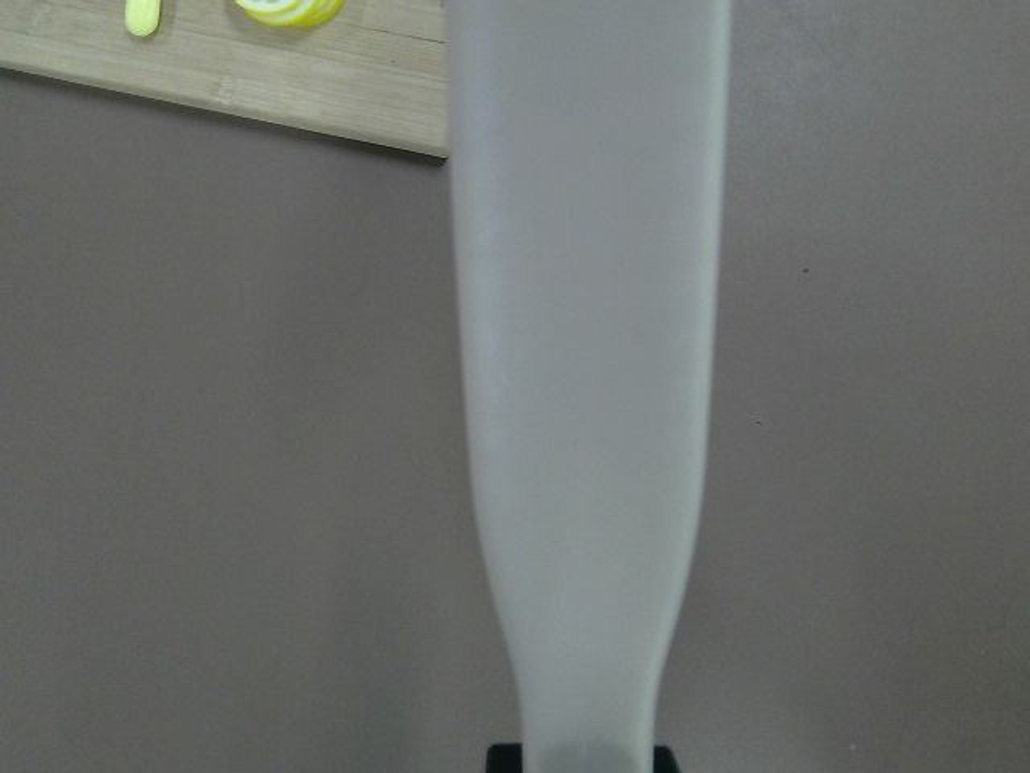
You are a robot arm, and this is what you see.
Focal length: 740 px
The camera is 18.1 inches above the table.
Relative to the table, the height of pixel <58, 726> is 0.0 inches.
